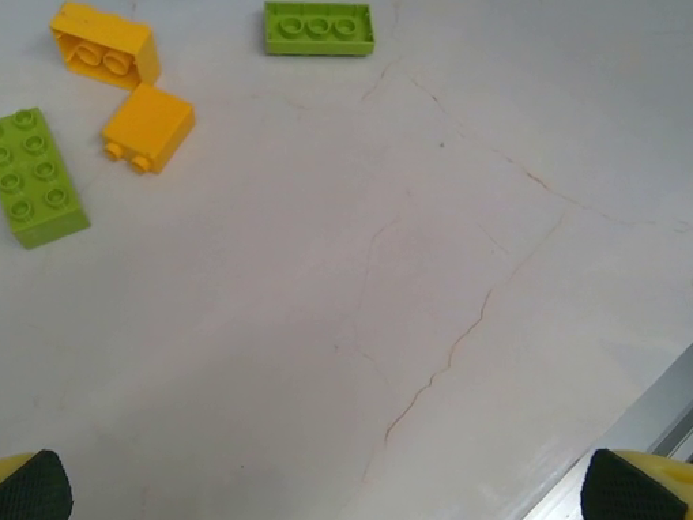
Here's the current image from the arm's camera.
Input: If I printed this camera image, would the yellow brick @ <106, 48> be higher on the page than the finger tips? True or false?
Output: True.
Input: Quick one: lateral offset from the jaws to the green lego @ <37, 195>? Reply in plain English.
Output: To be in line with the green lego @ <37, 195>, the fingertips should slide 0.131 m to the left.
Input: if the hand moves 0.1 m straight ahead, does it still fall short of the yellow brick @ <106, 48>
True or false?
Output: True
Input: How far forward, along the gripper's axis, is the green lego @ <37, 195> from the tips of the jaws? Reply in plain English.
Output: In the gripper's forward direction, the gap from the tips to the green lego @ <37, 195> measures 0.168 m.
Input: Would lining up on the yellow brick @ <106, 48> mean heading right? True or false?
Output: False
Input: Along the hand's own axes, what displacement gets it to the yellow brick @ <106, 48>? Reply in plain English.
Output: In gripper coordinates, the offset from the fingertips to the yellow brick @ <106, 48> is 0.113 m to the left, 0.061 m up and 0.233 m forward.
